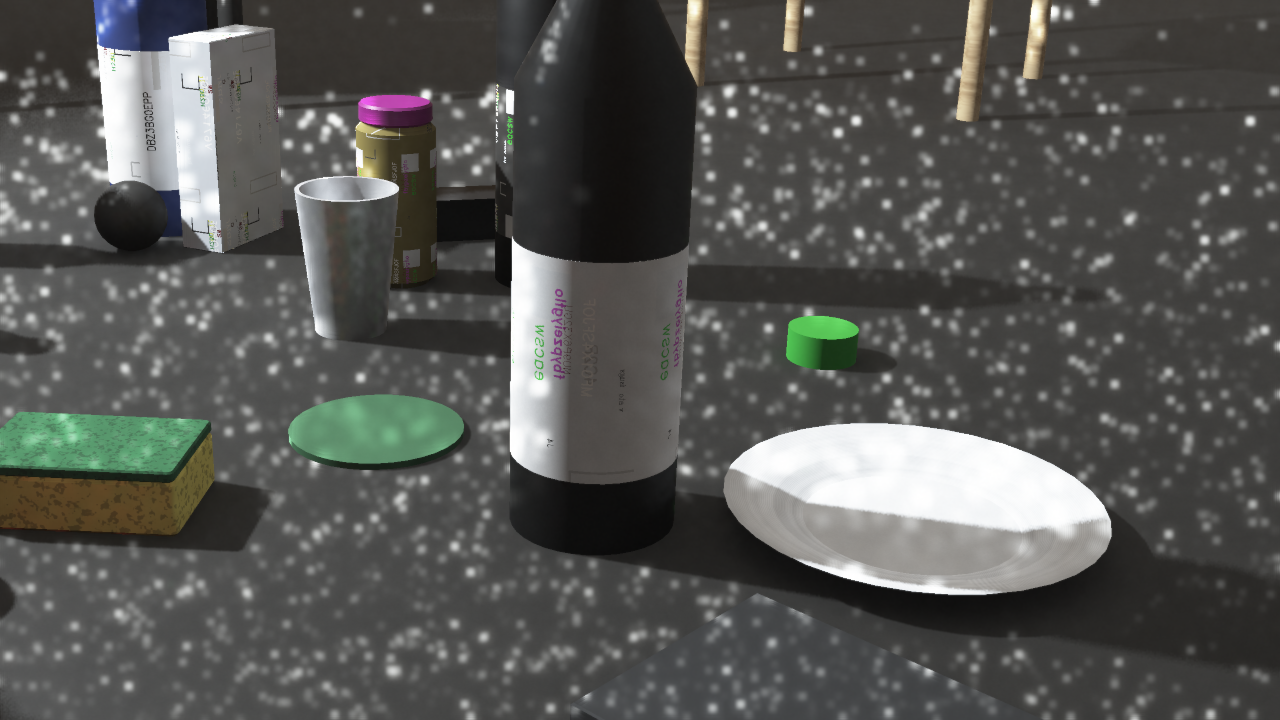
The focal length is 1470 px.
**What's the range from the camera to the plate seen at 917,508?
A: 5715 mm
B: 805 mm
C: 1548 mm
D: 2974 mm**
B

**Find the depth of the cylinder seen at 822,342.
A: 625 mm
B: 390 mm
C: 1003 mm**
C

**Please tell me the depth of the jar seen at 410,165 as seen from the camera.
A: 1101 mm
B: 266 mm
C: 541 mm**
A

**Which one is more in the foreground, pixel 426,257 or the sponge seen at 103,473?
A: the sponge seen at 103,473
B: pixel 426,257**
A

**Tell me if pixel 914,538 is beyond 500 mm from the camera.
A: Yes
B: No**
A

